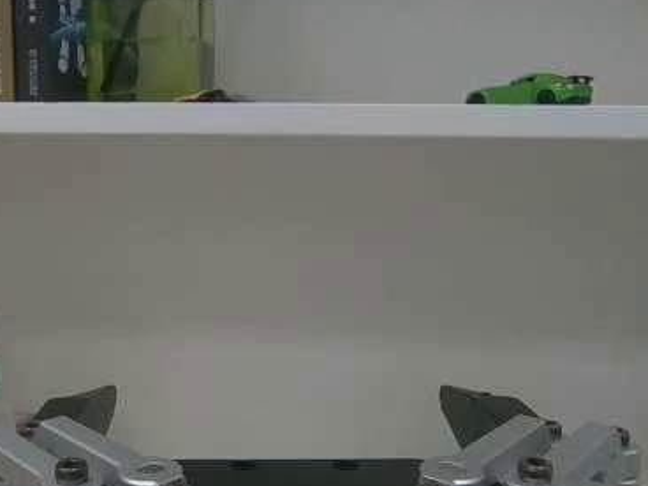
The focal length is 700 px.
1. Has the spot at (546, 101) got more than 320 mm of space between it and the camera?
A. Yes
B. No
A
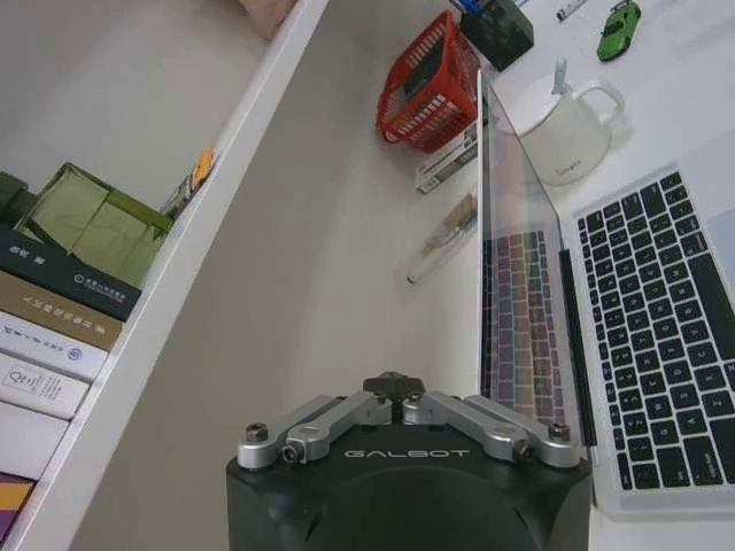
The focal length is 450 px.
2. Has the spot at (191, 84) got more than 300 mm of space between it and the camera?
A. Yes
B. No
A
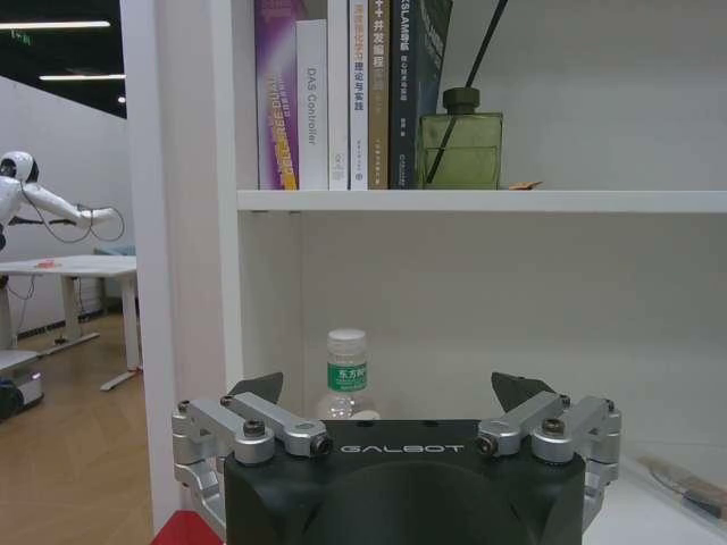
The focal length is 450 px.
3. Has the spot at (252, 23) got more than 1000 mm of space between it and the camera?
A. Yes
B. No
B
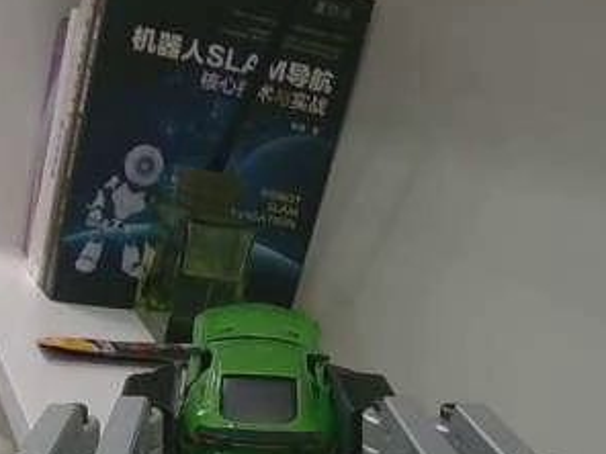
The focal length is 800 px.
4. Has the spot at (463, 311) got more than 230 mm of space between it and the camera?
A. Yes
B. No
A
